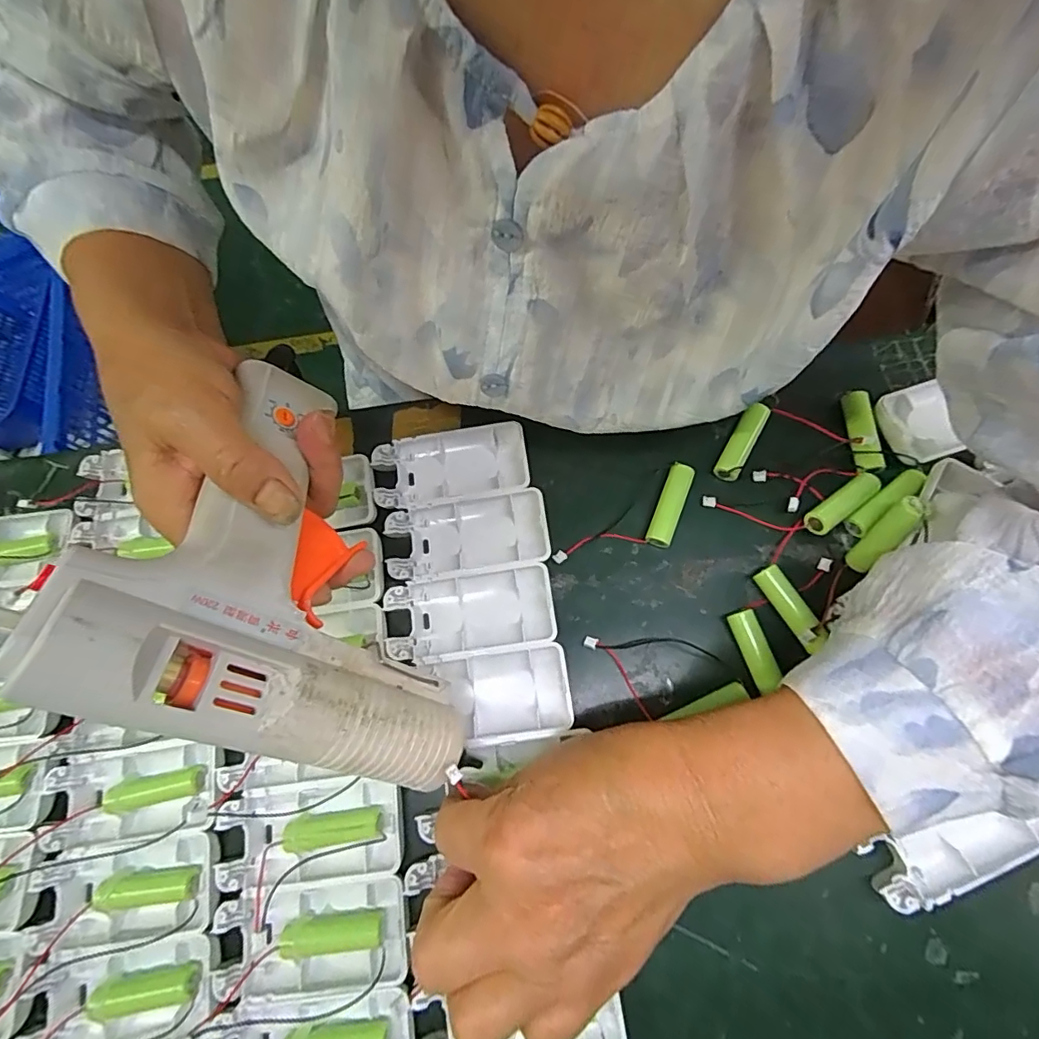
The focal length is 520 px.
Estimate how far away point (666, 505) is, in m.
0.303
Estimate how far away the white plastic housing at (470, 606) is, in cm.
29.6
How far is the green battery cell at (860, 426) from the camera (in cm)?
30.8
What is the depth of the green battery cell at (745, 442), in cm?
31.6
